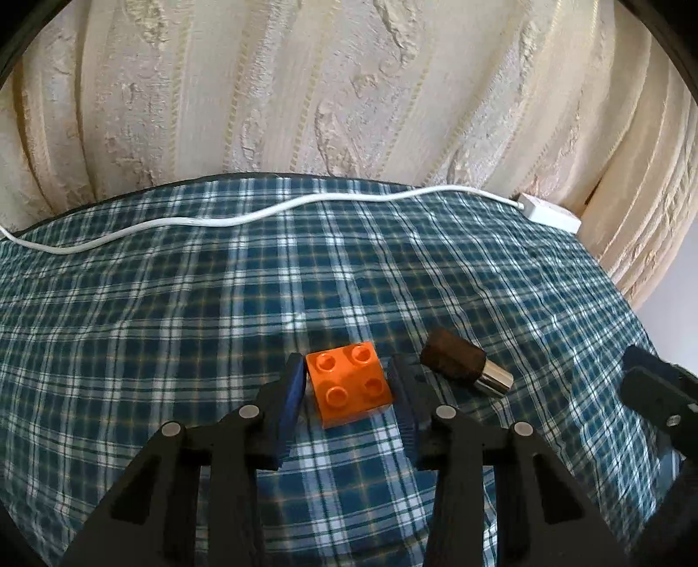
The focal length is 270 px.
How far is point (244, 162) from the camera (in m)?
0.25
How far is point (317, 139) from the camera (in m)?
0.25
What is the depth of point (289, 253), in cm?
19.5
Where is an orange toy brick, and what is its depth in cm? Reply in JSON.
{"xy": [350, 384], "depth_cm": 10.7}
